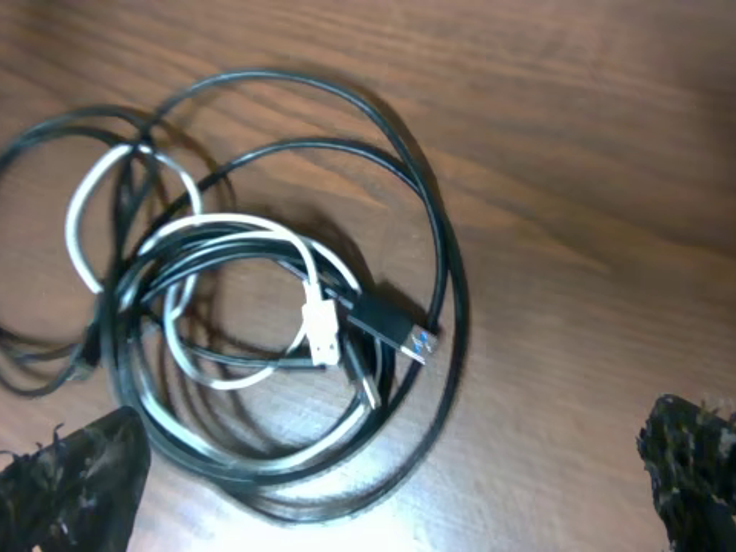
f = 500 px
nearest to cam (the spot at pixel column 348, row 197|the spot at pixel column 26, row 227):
the spot at pixel column 348, row 197
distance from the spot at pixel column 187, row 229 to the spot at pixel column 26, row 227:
4.7 inches
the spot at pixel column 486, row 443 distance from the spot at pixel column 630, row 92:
6.7 inches
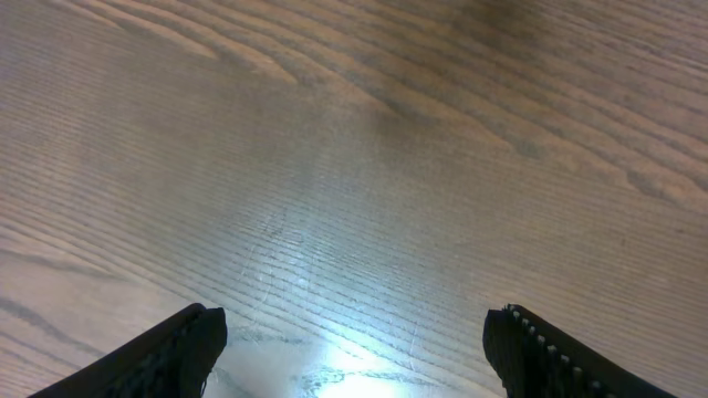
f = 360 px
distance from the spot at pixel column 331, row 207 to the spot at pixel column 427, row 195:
2.7 inches
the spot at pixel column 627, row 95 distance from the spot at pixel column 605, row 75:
0.8 inches
